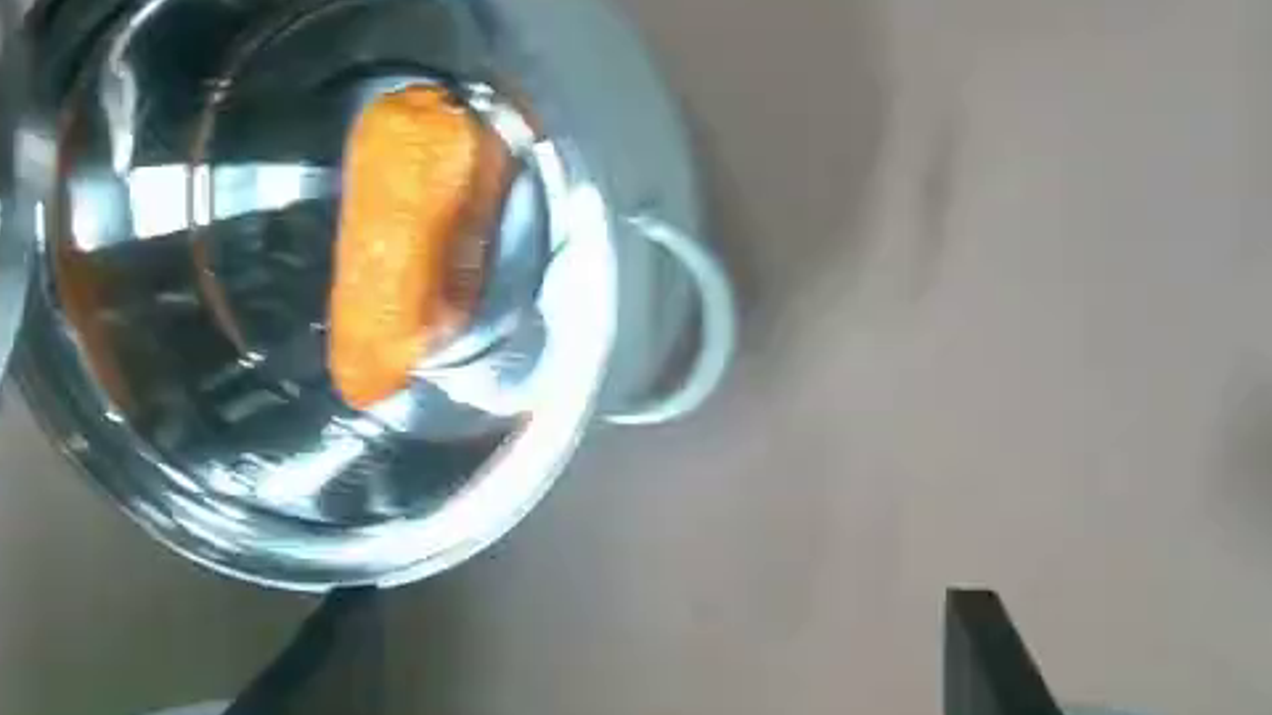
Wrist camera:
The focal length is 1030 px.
[request] How far back from the lens is the orange corn? Tell me briefly.
[reply] Looking through the camera, the orange corn is about 39.8 cm away.
[request] need width of the orange corn
Tell me briefly.
[reply] Width-wise, the orange corn comes in at 5.5 cm.
[request] Give an estimate of the overall length of the orange corn. Tell me briefly.
[reply] The true length of the orange corn, not its pixel size, is 12.2 cm.
